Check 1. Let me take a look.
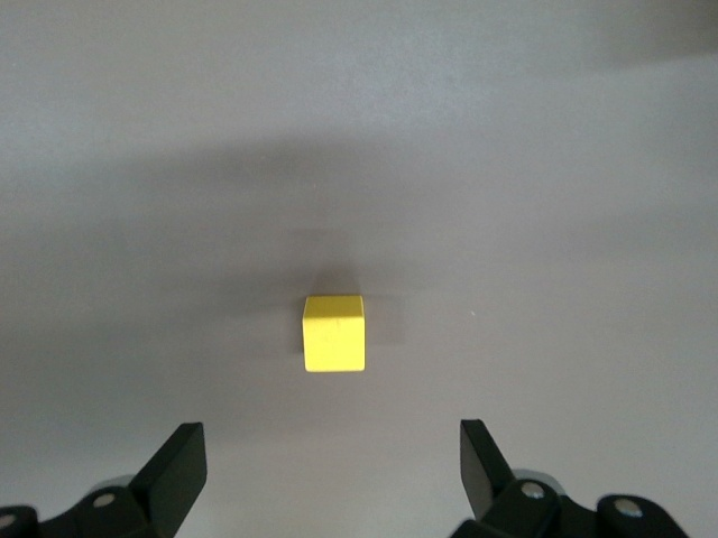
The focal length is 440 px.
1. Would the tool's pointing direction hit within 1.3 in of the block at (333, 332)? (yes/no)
Yes.
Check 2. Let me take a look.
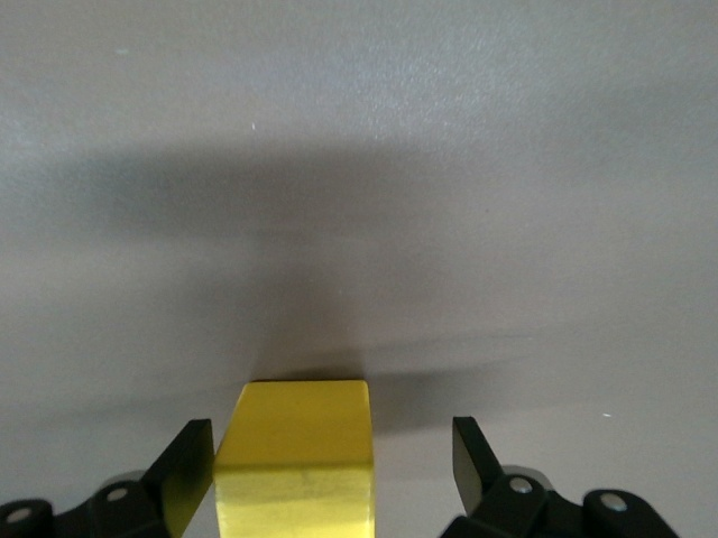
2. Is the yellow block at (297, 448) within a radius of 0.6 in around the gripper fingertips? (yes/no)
No.
